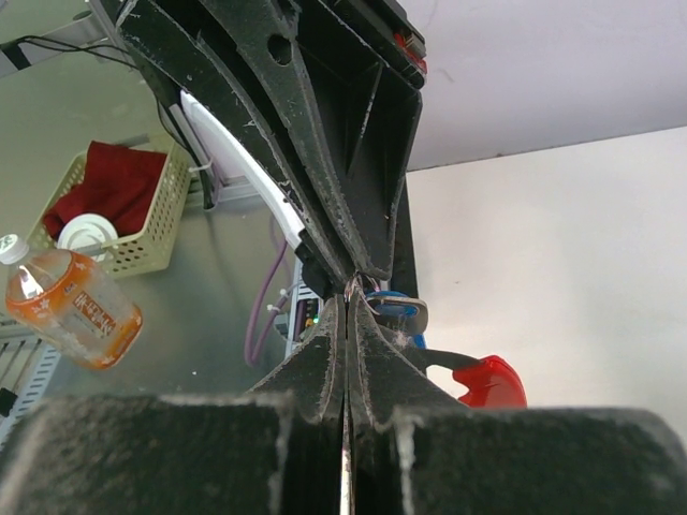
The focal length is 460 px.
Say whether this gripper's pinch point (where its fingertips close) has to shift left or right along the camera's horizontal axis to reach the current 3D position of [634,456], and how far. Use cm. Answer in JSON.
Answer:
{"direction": "right", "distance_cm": 1.9}

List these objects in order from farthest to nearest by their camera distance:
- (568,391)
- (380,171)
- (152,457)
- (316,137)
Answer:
(568,391), (380,171), (316,137), (152,457)

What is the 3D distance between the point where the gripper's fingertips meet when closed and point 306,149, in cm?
5.3

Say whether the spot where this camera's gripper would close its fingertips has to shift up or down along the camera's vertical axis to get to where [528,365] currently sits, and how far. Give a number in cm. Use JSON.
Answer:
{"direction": "down", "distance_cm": 9.7}

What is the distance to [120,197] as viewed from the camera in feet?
2.597

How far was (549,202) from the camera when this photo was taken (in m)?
0.626

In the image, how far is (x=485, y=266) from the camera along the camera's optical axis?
0.582 meters

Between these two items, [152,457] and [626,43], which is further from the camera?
[626,43]

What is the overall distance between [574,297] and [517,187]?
0.201m

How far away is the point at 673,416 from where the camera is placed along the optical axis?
16.51 inches

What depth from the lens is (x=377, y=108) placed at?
0.587 ft

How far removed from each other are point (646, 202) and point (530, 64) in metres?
0.252

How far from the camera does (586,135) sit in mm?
743

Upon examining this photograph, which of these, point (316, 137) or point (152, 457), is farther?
point (316, 137)

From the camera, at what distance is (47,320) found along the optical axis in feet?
1.688

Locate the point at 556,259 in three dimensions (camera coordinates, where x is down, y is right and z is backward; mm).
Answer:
(2, 262, -563)

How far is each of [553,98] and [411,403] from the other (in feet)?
2.449

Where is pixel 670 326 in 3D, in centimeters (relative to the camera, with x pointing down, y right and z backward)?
(7.3, 34.2, -47.4)

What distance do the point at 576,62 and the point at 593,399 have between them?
0.480 m

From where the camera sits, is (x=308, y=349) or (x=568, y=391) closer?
(x=308, y=349)

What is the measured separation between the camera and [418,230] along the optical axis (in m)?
0.650

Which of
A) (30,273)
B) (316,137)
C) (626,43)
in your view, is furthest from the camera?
(626,43)

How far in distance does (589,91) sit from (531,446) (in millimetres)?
793

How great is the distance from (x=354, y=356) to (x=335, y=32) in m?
0.116

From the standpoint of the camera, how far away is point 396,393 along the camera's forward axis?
0.254 feet

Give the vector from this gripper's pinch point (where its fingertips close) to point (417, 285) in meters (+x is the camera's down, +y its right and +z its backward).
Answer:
(0.019, 0.092, -0.437)

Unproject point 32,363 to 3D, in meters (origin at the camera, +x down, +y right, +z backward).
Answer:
(0.147, -0.432, -0.646)
